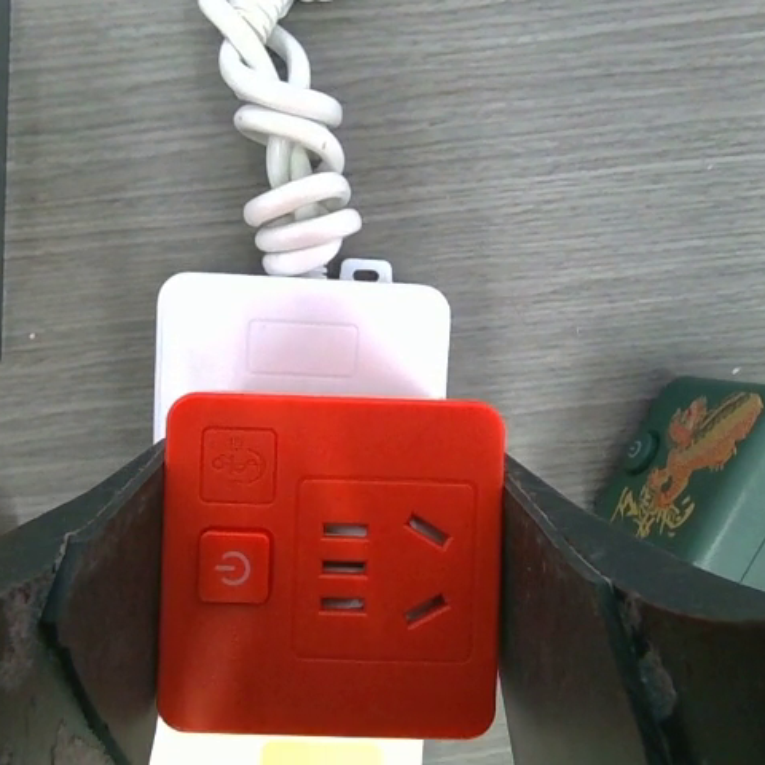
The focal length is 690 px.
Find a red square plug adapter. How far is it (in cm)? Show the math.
Position in the image: (333, 493)
Edge pixels: (163, 561), (499, 572)
Span in pixels = √((499 - 163)² + (572 - 561)²) = 336 px
Actual span ≈ 5.7 cm
Depth = focal length × actual span / span in pixels = 690 × 5.7 / 336 = 11.7 cm
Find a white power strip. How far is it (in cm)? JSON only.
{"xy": [343, 335], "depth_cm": 16.6}
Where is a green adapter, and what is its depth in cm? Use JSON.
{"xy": [756, 486], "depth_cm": 16.3}
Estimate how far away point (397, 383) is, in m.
0.164
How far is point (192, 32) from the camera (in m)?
0.206
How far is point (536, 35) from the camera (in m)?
0.210
